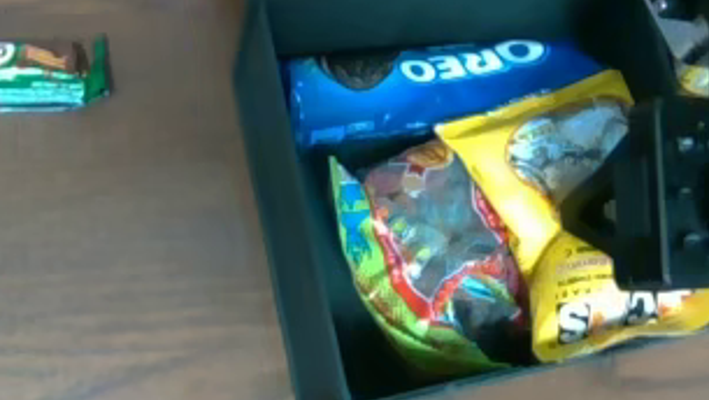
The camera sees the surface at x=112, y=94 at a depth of 37.9 cm.
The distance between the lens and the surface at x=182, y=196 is 37.3 cm.
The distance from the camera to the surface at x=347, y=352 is 34.5 cm.
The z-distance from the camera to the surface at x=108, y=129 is 37.4 cm.
